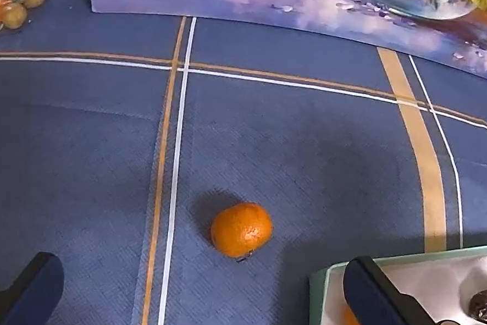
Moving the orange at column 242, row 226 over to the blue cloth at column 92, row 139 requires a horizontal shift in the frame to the left.
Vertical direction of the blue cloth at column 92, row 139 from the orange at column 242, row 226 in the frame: up
